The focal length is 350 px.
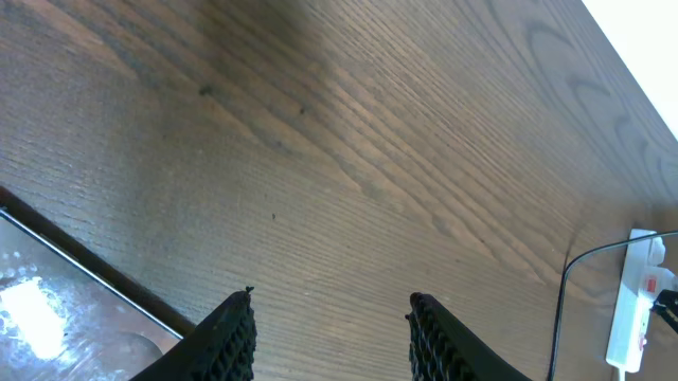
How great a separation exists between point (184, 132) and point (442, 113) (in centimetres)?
21.4

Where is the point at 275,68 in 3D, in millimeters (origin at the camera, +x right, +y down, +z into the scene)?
(-43, -81, 227)

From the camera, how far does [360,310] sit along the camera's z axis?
0.268m

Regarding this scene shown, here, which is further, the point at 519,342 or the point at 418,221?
the point at 519,342

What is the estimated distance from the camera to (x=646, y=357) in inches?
23.07

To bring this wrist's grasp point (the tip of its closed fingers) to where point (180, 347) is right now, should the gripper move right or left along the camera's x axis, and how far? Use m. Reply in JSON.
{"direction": "left", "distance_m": 0.029}

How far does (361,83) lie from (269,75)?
7.3 cm

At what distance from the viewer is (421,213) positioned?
29.8cm

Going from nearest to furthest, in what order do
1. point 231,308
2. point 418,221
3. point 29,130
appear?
1. point 231,308
2. point 29,130
3. point 418,221

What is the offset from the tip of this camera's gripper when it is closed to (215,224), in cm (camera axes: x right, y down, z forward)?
(-7.6, -1.3, 11.4)

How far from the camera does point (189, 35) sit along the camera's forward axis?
0.651 feet

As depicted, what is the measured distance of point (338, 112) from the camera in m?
0.252

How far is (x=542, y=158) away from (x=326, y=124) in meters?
0.285

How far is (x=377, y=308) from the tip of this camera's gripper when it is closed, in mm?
193

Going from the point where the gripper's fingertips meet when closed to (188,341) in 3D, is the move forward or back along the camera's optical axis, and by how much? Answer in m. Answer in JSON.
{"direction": "back", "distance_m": 0.029}

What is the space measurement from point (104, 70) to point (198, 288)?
0.428 ft

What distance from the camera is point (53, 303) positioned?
16.9 centimetres

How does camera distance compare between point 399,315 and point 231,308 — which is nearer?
point 231,308

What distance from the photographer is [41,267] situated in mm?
167

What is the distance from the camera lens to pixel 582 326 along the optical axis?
45.8 centimetres

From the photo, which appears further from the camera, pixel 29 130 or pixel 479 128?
pixel 479 128

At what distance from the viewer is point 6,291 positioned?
0.160m

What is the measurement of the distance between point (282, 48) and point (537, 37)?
1.026ft

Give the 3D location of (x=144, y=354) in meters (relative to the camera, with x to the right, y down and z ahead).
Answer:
(-0.111, 0.092, 0.191)

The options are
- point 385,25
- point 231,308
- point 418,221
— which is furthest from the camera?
point 418,221

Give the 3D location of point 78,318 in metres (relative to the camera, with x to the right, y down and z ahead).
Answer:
(-0.135, 0.065, 0.175)

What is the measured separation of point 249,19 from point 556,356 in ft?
1.624
